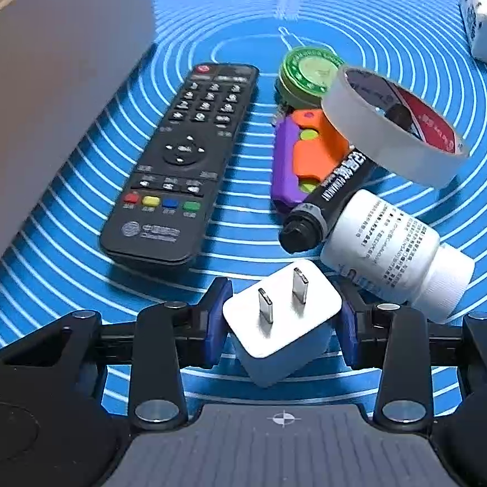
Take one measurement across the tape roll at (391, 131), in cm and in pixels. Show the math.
Physical size ≈ 8.0 cm
Edges: (331, 81), (456, 174)
Size in pixels = √((456 - 331)² + (174 - 81)²) = 156 px
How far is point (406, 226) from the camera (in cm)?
16.4
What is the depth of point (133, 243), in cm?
17.5
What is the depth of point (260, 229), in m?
0.209
